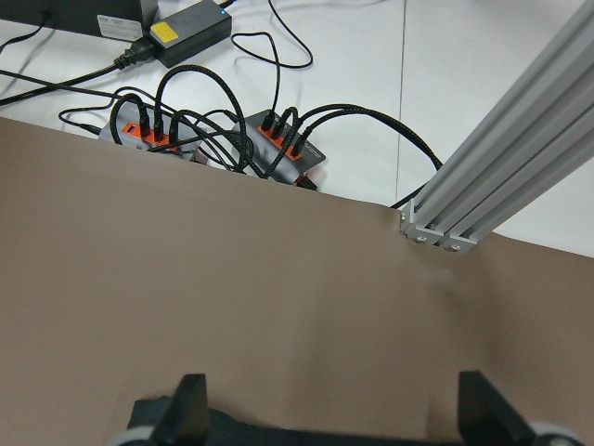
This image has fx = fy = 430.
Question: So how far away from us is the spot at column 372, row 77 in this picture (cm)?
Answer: 55.8 cm

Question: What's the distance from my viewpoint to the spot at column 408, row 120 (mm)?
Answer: 535 mm

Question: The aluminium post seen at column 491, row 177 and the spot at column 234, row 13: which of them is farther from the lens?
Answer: The spot at column 234, row 13

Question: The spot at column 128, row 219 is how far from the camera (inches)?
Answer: 13.2 in

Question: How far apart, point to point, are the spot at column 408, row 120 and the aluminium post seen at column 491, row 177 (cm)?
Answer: 26.6 cm

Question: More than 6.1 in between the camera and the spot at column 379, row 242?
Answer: Yes

